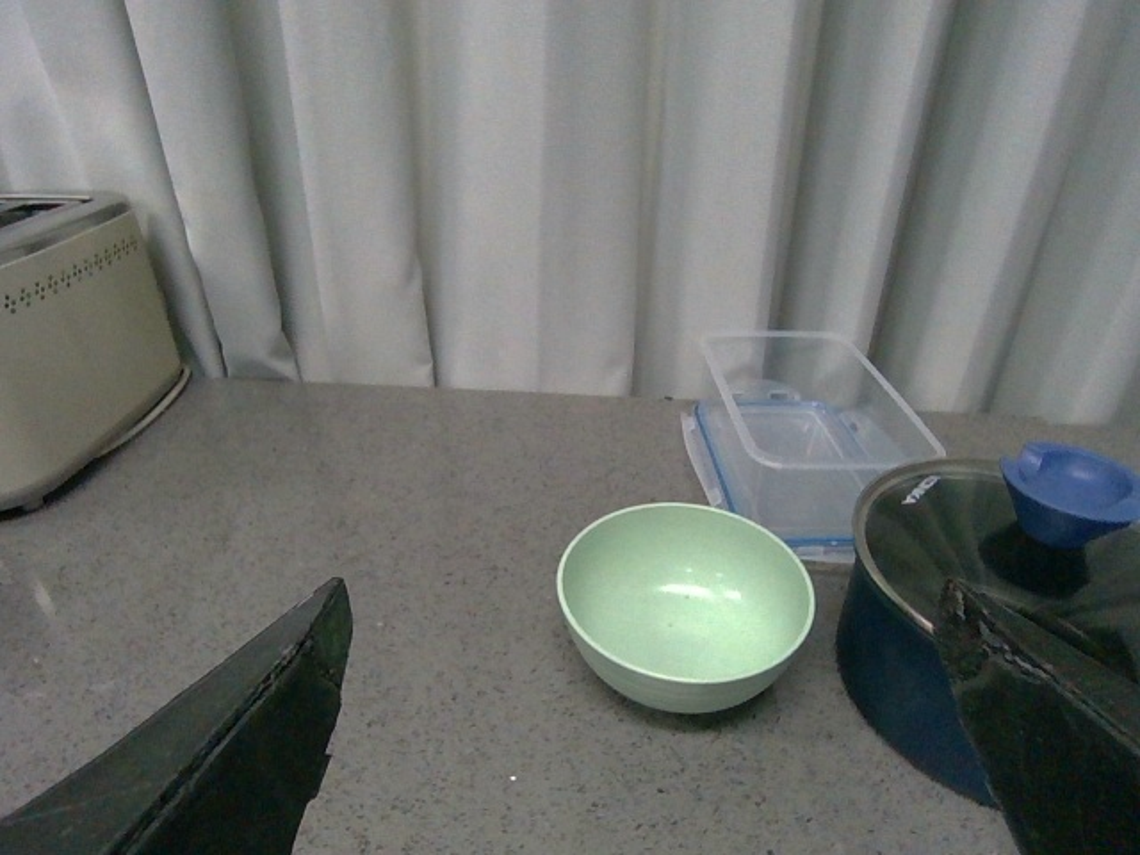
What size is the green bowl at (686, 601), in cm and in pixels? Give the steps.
Actual span ~ 13.1 cm
Opposite edges: (561, 607), (813, 607)
Span in pixels = 813 - 561 = 252 px
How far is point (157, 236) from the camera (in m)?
0.639
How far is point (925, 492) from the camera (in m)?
0.387
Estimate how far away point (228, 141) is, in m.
0.582
